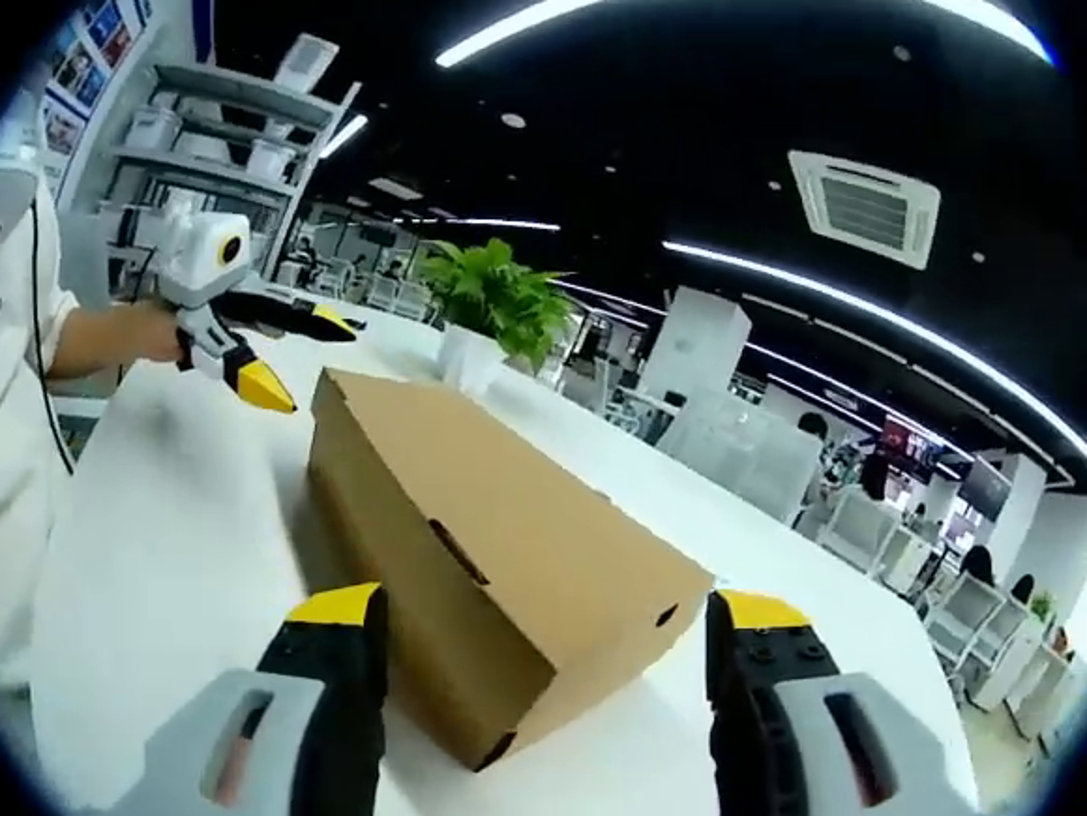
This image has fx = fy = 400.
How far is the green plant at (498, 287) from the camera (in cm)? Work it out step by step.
Physical span ≈ 17.1 cm
Endpoints: (474, 331), (513, 260)
Apparent span = √((513 - 474)² + (331 - 260)²) = 81 px
Depth = focal length · physical span / apparent span = 400 · 17.1 / 81 = 84.4 cm
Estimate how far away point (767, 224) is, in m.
2.60
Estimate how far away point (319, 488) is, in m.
0.29
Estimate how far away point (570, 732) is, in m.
0.17
